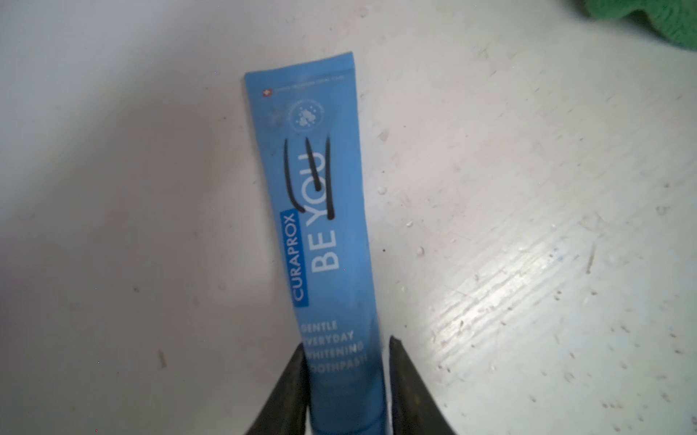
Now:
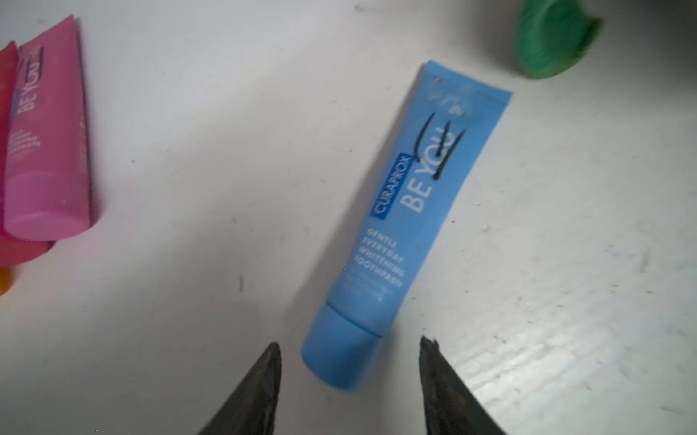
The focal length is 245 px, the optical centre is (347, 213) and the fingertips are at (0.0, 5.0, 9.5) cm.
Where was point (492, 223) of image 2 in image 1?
[426, 244]
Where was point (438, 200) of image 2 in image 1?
[349, 240]
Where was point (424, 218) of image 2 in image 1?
[346, 270]
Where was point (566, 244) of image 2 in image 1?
[508, 255]
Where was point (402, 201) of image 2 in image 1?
[313, 268]
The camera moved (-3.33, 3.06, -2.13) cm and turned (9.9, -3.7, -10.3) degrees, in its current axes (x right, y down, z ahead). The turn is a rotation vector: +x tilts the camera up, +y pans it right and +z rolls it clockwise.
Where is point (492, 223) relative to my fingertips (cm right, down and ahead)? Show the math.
Match in image 1: (426, 244)
Lens distortion: small
Corrected for the turn = (426, 244) rotated by (-9.9, 3.7, 10.3) degrees = (436, 306)
Parallax in y = 306 − 223 = 83 px
Pixels from centre = 306 − 213 = 93 px
Depth = (focal length × move down − pixels from centre × move ahead) / parallax = (245 × 3.06 − 93 × (-2.13)) / 83 = (749.7 − (-198.09)) / 83 = 947.79 / 83 = 11.4 cm
Right of the camera = (x − centre x) × depth / focal length = (492 − 347) × 11.4 / 245 = 6.7 cm
Down from the camera = (y − centre y) × depth / focal length = (223 − 213) × 11.4 / 245 = 0.5 cm
From the fingertips = (right, down, depth) − fingertips = (6.7, 0.5, 11.4) − (0.0, 5.0, 9.5) = (6.7, -4.5, 1.9) cm
If I closed now, would that point be between the fingertips? no
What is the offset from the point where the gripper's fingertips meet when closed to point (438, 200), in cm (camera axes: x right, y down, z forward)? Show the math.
Match in image 1: (349, 240)
Lens distortion: small
Corrected for the turn = (349, 240) rotated by (-9.9, 3.7, 10.3) degrees = (356, 285)
Parallax in y = 285 − 200 = 85 px
Pixels from centre = 285 − 213 = 72 px
Depth = (focal length × move down − pixels from centre × move ahead) / parallax = (245 × 3.06 − 72 × (-2.13)) / 85 = (749.7 − (-153.36)) / 85 = 903.06 / 85 = 10.6 cm
Right of the camera = (x − centre x) × depth / focal length = (438 − 347) × 10.6 / 245 = 3.9 cm
Down from the camera = (y − centre y) × depth / focal length = (200 − 213) × 10.6 / 245 = -0.6 cm
From the fingertips = (right, down, depth) − fingertips = (3.9, -0.6, 10.6) − (0.0, 5.0, 9.5) = (3.9, -5.6, 1.1) cm
If I closed now, would that point be between the fingertips? no
